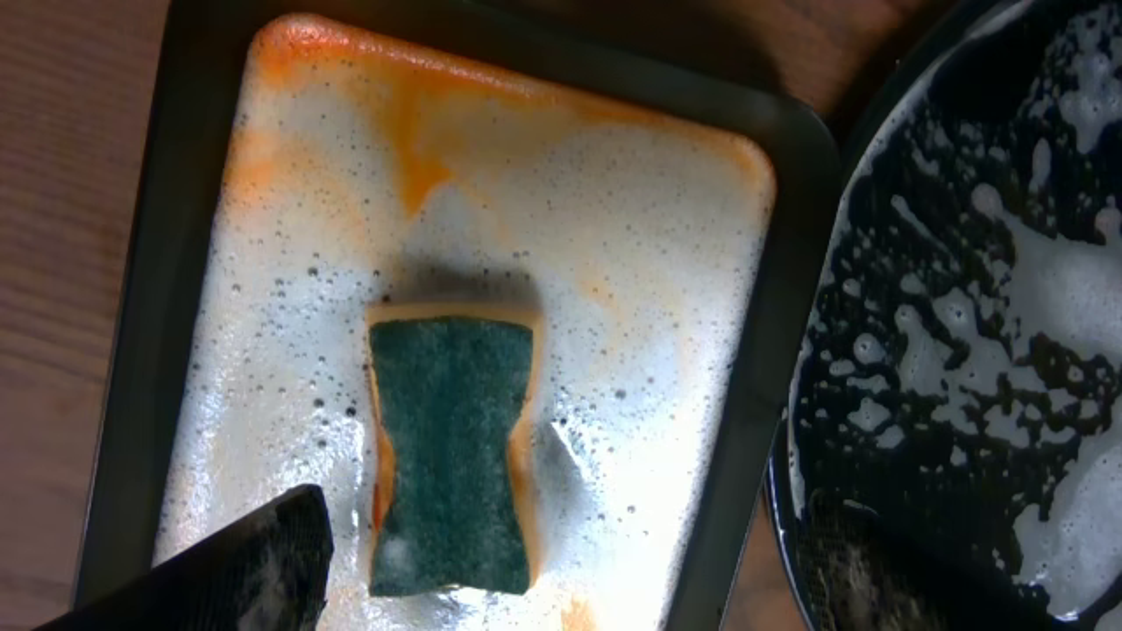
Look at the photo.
The round tray is at a depth of 22.1 cm.
The span of the green sponge along its longest direction is 8.8 cm.
The green sponge has a width of 4.8 cm.
